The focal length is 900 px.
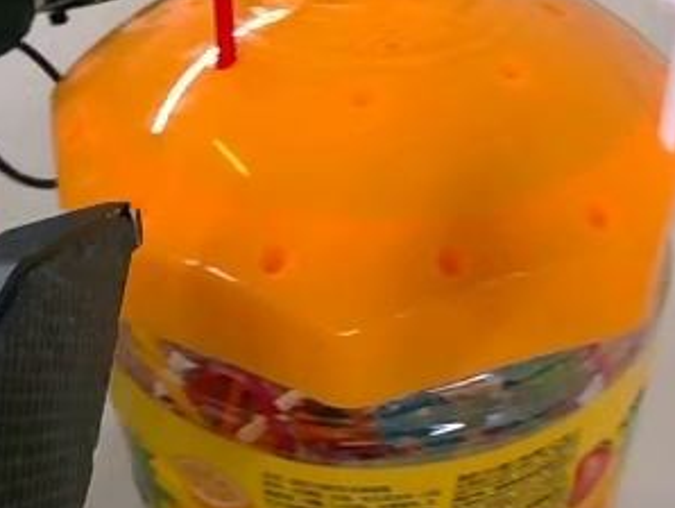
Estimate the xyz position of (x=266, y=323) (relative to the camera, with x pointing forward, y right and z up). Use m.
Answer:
(0.153, -0.012, -0.011)

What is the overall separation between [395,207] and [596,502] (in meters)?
0.10

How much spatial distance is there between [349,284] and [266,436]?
0.04 m

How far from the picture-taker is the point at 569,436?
179 mm

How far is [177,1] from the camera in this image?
0.667ft

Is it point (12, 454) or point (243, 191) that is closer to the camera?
point (12, 454)

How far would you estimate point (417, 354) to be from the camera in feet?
0.49

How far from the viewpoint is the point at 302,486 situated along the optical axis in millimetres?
178

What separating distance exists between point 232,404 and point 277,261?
0.115 ft

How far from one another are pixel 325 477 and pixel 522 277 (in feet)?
0.19

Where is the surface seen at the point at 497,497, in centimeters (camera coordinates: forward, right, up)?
(18.1, 3.2, -4.8)

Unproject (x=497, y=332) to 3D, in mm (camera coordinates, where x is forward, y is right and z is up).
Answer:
(152, 27, -13)

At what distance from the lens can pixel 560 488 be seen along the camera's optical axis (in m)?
0.19

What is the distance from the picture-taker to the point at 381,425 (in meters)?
0.16

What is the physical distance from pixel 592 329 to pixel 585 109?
0.136 ft

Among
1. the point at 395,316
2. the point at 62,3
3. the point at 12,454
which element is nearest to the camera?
the point at 12,454

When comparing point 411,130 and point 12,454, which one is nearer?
point 12,454

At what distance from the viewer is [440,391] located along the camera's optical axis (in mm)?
160

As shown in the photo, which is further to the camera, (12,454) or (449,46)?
(449,46)

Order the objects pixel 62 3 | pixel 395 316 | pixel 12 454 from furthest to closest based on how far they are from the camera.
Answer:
1. pixel 62 3
2. pixel 395 316
3. pixel 12 454

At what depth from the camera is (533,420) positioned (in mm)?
170

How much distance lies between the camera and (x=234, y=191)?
15.7cm

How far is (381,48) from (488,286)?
5.2cm
